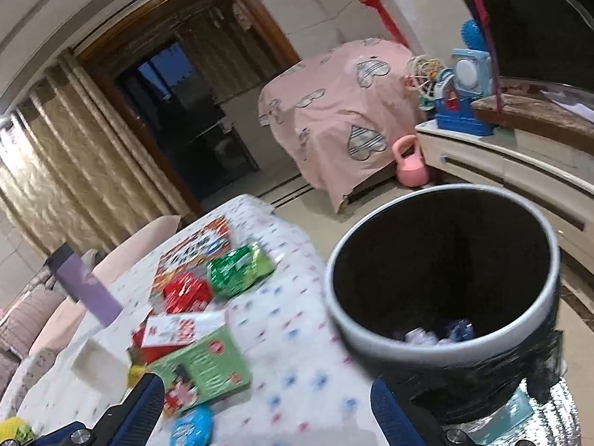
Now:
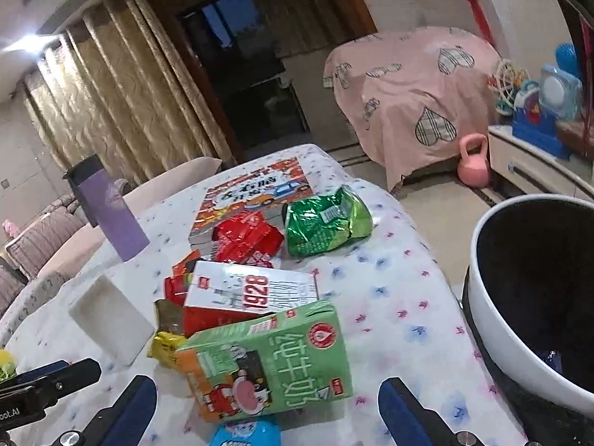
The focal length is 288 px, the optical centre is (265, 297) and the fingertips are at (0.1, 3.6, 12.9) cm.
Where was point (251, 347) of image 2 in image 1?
[178, 362]
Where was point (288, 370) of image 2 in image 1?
[204, 372]
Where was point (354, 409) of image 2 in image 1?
[256, 392]
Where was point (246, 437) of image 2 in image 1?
[190, 420]
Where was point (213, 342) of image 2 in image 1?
[158, 364]
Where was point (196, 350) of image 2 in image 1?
[150, 371]
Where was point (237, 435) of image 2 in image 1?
[185, 420]
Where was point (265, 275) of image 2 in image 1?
[193, 317]
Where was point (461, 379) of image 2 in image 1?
[322, 359]
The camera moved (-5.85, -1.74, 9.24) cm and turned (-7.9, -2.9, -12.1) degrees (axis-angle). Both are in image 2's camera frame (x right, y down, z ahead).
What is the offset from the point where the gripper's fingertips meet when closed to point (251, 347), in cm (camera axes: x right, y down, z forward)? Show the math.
Same point in image 1: (178, 362)
Lens distortion: too large to triangulate
Estimated depth ~ 14.0 cm
Right of the camera = (x - centre x) * depth / focal length = (251 - 265) * 14.0 / 288 = -0.7 cm
Down from the camera = (y - centre y) * depth / focal length = (347 - 297) * 14.0 / 288 = 2.4 cm
From the fingertips = (right, down, depth) - fingertips = (-0.7, 2.4, 14.0) - (0.1, 3.6, 12.9) = (-0.8, -1.2, 1.1) cm
Between the fingers? maybe
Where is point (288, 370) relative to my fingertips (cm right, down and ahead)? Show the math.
Same point in image 1: (204, 372)
Lens distortion: small
With the camera's turn undone = (204, 372) rotated by (7.9, 2.9, 12.1) degrees = (210, 318)
Shift in x = 210 - 288 = -78 px
Pixels from centre = 210 - 265 = -55 px
Depth = (focal length * move right - pixels from centre * move ahead) / shift = (288 * (-5.85) - (-55) * 9.24) / (-78) = (-1684.8 - (-508.2)) / (-78) = -1176.6 / (-78) = 15.1 cm
Right of the camera = (x - centre x) * depth / focal length = (288 - 265) * 15.1 / 288 = 1.2 cm
Down from the camera = (y - centre y) * depth / focal length = (370 - 297) * 15.1 / 288 = 3.8 cm
From the fingertips = (right, down, depth) - fingertips = (1.2, 3.8, 15.1) - (0.1, 3.6, 12.9) = (1.1, 0.2, 2.2) cm
Between the fingers? no
